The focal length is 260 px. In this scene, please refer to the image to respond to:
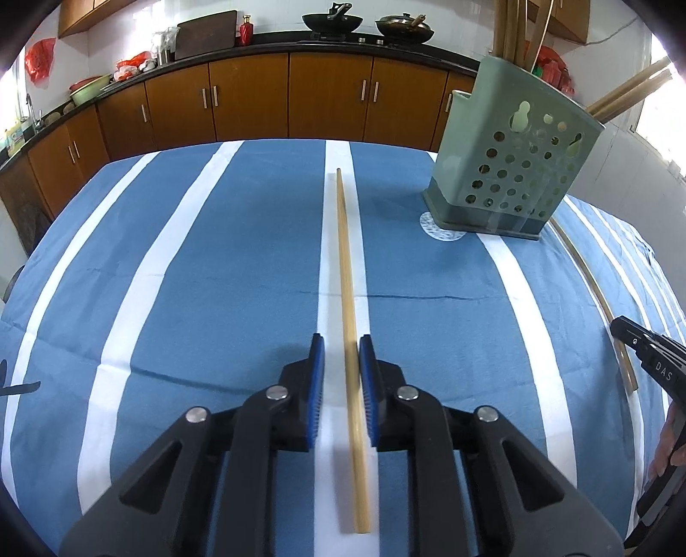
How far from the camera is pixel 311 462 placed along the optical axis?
3.74 inches

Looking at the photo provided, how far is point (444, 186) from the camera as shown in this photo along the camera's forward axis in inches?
7.69

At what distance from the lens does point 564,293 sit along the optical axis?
173 mm

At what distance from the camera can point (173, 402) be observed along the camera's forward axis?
0.101 meters

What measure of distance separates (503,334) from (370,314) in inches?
3.50

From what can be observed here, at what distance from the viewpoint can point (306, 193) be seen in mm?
216

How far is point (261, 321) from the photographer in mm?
138

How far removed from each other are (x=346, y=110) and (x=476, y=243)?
3.954ft

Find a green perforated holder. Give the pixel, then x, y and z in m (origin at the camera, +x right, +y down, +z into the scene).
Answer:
(510, 172), at (0.130, -0.084, 0.161)

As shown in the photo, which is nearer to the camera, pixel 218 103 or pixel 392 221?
pixel 392 221

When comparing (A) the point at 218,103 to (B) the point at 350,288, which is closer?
(B) the point at 350,288

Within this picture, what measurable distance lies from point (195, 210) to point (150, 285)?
0.082m

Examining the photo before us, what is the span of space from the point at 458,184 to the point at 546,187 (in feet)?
0.297

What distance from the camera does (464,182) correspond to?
0.173 m

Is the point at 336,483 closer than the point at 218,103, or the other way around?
the point at 336,483

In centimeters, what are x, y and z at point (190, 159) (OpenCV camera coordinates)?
(-18.3, -14.5, 25.5)

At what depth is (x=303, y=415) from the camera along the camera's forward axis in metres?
0.070

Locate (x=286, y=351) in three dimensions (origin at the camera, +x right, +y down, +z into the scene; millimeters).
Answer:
(-29, 36, 128)
